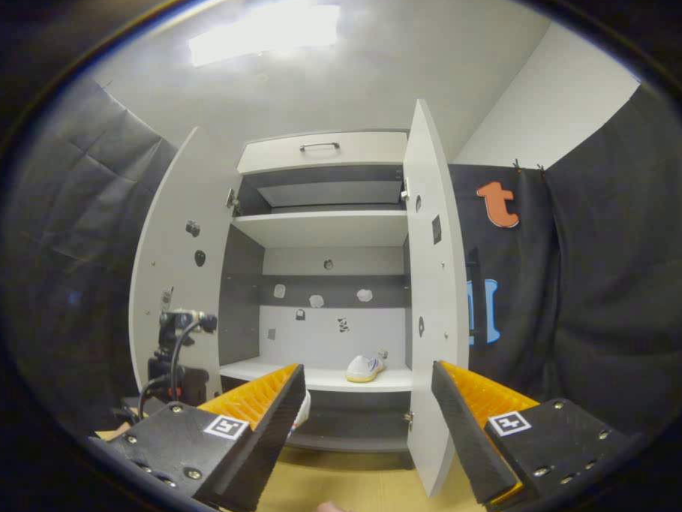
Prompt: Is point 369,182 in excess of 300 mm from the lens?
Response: yes

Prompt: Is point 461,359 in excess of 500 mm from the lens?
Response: no

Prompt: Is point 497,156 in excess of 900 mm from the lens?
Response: yes

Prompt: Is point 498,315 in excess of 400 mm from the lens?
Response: yes

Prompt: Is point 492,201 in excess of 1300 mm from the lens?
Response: no

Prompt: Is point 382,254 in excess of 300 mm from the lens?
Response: yes

